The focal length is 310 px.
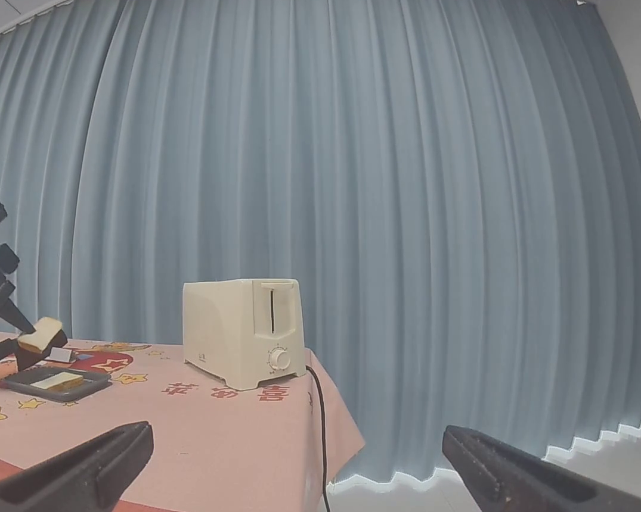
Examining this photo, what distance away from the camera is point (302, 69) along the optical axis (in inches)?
52.57

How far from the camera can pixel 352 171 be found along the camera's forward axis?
1.304 metres

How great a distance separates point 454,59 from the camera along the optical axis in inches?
52.73

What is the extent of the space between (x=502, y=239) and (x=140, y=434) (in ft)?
4.758

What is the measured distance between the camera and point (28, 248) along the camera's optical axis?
1241mm

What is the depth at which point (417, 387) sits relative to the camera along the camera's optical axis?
121.1 centimetres

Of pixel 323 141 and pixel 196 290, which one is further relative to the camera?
pixel 323 141

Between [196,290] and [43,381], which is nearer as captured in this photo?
[43,381]

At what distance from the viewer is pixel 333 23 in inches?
52.81

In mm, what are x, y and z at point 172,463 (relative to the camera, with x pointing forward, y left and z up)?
(214, 123, -174)

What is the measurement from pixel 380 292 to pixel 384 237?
8.79 inches

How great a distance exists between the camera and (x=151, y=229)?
1243 millimetres

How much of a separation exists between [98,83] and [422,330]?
2034 millimetres

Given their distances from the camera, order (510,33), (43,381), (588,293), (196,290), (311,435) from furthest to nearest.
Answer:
(510,33)
(588,293)
(196,290)
(43,381)
(311,435)

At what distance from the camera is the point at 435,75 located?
4.371 ft

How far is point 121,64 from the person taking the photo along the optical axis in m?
1.335

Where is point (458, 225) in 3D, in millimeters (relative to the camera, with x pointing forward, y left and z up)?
(1264, -577, 132)

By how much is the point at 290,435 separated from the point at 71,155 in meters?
1.690

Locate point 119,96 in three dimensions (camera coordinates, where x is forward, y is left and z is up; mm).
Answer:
(1327, 1009, 838)

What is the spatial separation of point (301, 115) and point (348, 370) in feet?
3.593

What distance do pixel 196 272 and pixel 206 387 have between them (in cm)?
88.3

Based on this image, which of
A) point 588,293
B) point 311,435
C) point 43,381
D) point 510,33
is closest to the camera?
point 311,435

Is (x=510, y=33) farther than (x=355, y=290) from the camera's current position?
Yes
